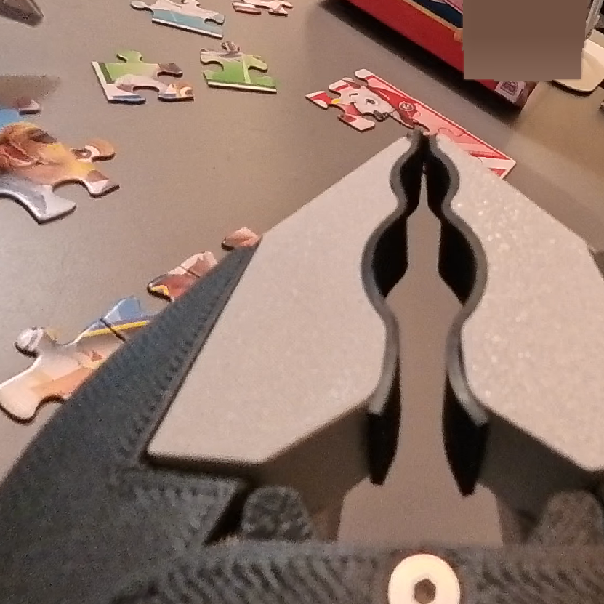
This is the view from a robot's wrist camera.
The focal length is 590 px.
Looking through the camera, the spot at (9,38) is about 0.290 m away.
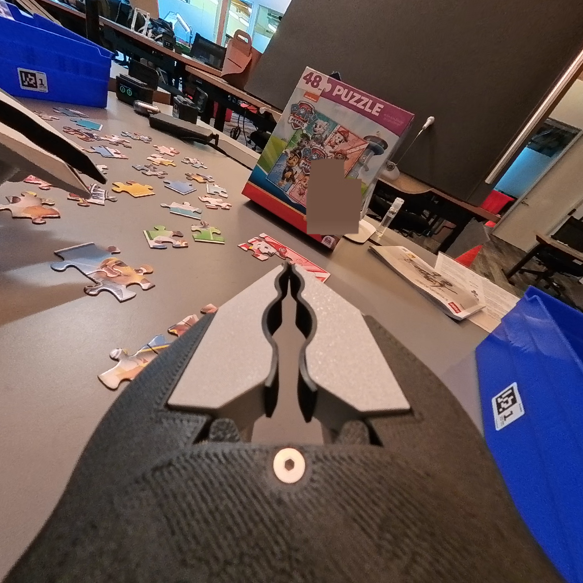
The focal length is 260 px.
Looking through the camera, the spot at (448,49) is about 0.373 m away.
